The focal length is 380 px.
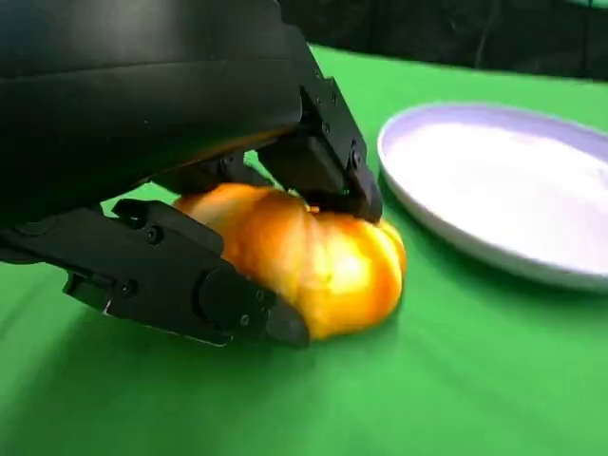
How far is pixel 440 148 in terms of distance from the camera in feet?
0.88

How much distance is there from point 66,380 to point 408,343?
12.5 centimetres

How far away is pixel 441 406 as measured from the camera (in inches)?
5.04

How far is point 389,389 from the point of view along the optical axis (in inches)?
5.20

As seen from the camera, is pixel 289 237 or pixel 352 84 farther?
pixel 352 84

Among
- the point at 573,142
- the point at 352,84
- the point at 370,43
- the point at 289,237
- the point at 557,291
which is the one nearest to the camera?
the point at 289,237

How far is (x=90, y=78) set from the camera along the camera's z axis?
0.06 metres

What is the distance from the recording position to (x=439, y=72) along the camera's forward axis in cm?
42.6

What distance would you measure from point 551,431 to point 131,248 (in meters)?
0.14

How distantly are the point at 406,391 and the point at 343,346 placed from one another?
28 millimetres

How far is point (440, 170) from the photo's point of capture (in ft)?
0.81

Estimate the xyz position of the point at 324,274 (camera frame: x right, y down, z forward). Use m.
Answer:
(0.005, 0.015, 0.127)

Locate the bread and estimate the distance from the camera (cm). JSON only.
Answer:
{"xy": [313, 262], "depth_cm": 12.7}

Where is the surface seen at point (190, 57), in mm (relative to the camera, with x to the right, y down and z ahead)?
(-21, -31, 67)

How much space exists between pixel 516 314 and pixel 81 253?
164 mm

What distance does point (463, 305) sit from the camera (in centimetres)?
16.4

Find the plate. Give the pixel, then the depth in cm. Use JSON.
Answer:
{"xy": [503, 189], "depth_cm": 23.5}

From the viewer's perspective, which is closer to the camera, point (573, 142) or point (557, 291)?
point (557, 291)

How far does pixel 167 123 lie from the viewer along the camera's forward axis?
0.06 m
